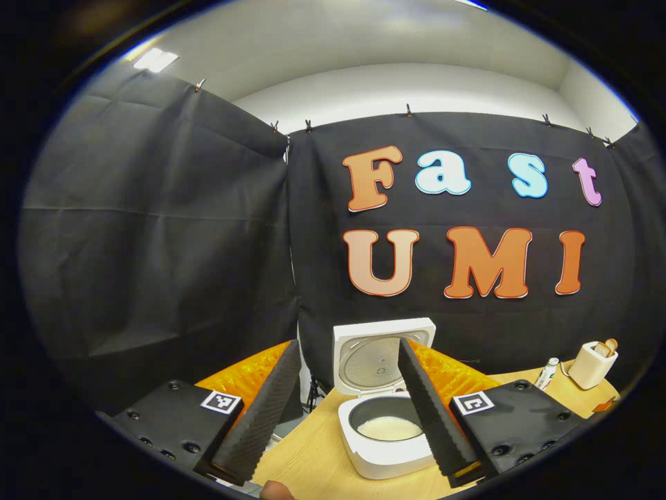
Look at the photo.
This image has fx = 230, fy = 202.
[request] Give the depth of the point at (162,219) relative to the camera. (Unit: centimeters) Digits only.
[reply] 50.8
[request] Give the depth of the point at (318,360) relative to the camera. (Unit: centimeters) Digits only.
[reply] 101.5
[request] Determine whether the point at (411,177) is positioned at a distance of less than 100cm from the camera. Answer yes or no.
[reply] Yes
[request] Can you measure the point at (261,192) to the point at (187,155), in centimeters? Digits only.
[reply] 38.5
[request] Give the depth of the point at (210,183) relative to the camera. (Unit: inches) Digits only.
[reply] 26.0
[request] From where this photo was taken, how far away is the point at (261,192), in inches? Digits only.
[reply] 34.9
